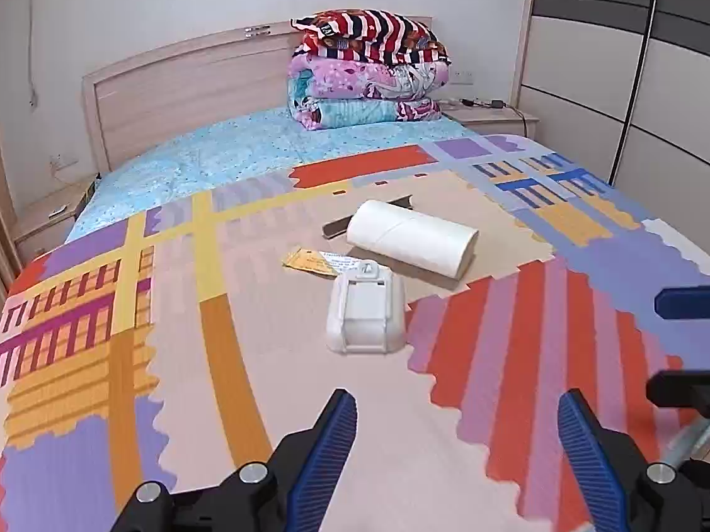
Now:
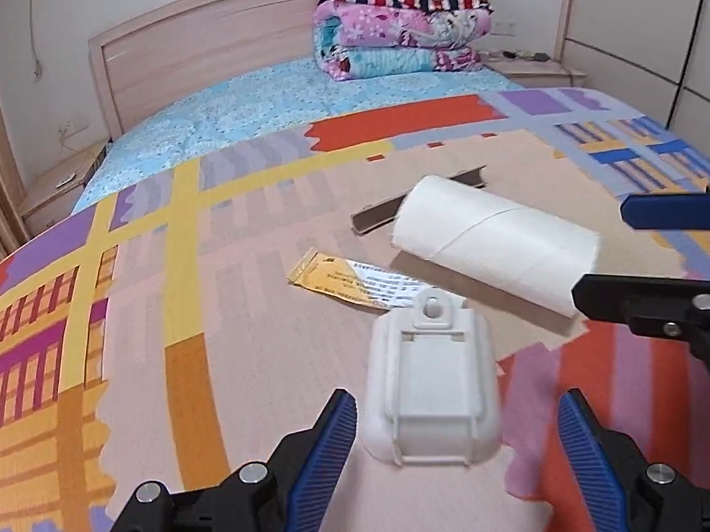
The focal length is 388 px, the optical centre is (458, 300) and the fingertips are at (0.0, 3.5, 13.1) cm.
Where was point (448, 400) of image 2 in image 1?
[372, 312]
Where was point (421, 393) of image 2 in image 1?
[357, 310]
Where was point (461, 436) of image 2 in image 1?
[378, 331]
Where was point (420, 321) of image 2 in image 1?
[359, 274]
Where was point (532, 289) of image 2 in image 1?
[429, 261]
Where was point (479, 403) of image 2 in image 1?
[389, 315]
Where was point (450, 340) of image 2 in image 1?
[376, 285]
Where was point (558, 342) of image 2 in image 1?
[447, 294]
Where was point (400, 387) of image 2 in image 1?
[346, 307]
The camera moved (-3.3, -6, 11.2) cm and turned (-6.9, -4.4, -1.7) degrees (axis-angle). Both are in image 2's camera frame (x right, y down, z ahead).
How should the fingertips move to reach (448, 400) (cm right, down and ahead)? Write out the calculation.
Same point in image 1: (372, 312)
Lens distortion: small
With the camera's turn undone = (372, 312) rotated by (6.9, 4.4, 1.7) degrees = (403, 263)
Parallax in y = 263 - 400 = -137 px
Pixels from centre = 263 - 300 = -37 px
Depth = (focal length × move down - pixels from centre × move ahead) / parallax = (388 × (-6) - (-37) × 11.2) / (-137) = (-2328 - (-414.4)) / (-137) = -1913.6 / (-137) = 14.0 cm
Right of the camera = (x - centre x) × depth / focal length = (448 - 458) × 14.0 / 388 = -0.4 cm
Down from the camera = (y - centre y) × depth / focal length = (400 - 300) × 14.0 / 388 = 3.6 cm
Offset = (right, down, depth) - fingertips = (-0.4, 3.6, 14.0) - (0.0, 3.5, 13.1) = (-0.4, 0.1, 0.9) cm
Between the fingers? maybe
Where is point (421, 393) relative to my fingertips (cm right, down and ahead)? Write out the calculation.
Same point in image 1: (357, 310)
Lens distortion: small
With the camera's turn undone = (357, 310) rotated by (6.9, 4.4, 1.7) degrees = (388, 261)
Parallax in y = 261 - 393 = -132 px
Pixels from centre = 261 - 300 = -39 px
Depth = (focal length × move down - pixels from centre × move ahead) / parallax = (388 × (-6) - (-39) × 11.2) / (-132) = (-2328 - (-436.8)) / (-132) = -1891.2 / (-132) = 14.3 cm
Right of the camera = (x - centre x) × depth / focal length = (421 - 458) × 14.3 / 388 = -1.4 cm
Down from the camera = (y - centre y) × depth / focal length = (393 - 300) × 14.3 / 388 = 3.4 cm
Offset = (right, down, depth) - fingertips = (-1.4, 3.4, 14.3) - (0.0, 3.5, 13.1) = (-1.4, -0.1, 1.2) cm
Between the fingers? maybe
